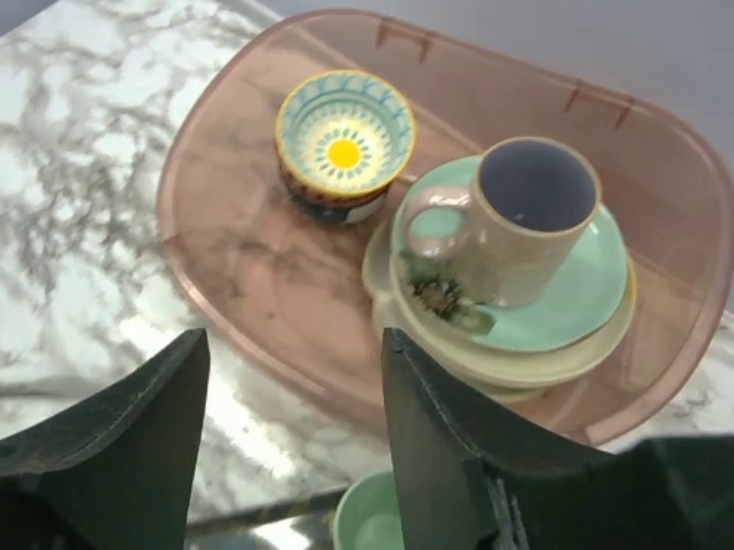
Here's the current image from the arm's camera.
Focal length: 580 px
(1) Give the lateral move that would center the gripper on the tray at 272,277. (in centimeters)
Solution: Probably 3.6 centimeters left.
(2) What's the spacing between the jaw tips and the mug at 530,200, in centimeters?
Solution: Estimated at 30.5 centimeters.
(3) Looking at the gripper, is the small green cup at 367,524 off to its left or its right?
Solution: I'm going with right.
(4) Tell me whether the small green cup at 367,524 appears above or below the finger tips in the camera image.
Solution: In the camera image, the small green cup at 367,524 is below the finger tips.
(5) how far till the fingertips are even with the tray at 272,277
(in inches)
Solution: That'd be 11.1 inches.
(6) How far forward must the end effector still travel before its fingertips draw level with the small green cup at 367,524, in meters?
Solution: Around 0.047 meters to go.
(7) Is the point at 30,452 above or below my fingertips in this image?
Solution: The point at 30,452 appears below the fingertips in the image.
